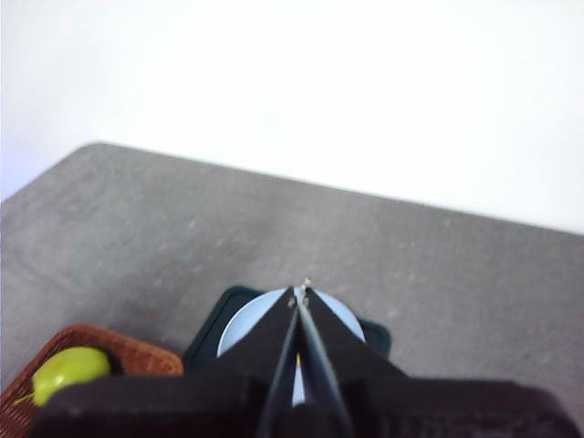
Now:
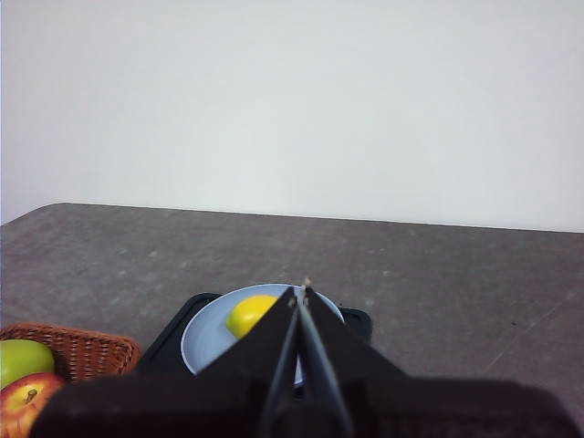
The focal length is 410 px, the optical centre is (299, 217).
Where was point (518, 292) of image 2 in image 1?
[540, 317]
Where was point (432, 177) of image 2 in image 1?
[478, 169]
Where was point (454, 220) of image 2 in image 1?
[494, 211]
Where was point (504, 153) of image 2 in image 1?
[562, 157]
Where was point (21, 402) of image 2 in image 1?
hidden
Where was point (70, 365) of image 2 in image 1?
[124, 365]
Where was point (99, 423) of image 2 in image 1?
on the gripper
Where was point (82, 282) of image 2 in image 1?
[128, 255]
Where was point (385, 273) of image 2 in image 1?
[412, 276]
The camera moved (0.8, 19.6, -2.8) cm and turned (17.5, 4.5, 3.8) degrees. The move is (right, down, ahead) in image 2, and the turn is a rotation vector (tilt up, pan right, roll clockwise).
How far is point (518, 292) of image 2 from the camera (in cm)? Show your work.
Same point in image 1: (540, 317)
Lens distortion: small
Corrected for the turn = (540, 317) rotated by (-17.5, -4.5, -3.8) degrees = (536, 439)
Parallax in y = 439 - 292 = 147 px
Pixels from centre = 439 - 217 = 222 px
Depth = (focal length · move down - pixels from centre · move ahead) / parallax = (410 · 19.6 - 222 · (-2.8)) / 147 = (8036 - (-621.6)) / 147 = 8657.6 / 147 = 58.9 cm
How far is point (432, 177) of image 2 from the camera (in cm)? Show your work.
Same point in image 1: (478, 169)
Lens distortion: small
Corrected for the turn = (478, 169) rotated by (-17.5, -4.5, -3.8) degrees = (442, 284)
Parallax in y = 284 - 177 = 107 px
Pixels from centre = 284 - 217 = 67 px
Depth = (focal length · move down - pixels from centre · move ahead) / parallax = (410 · 19.6 - 67 · (-2.8)) / 107 = (8036 - (-187.6)) / 107 = 8223.6 / 107 = 76.9 cm
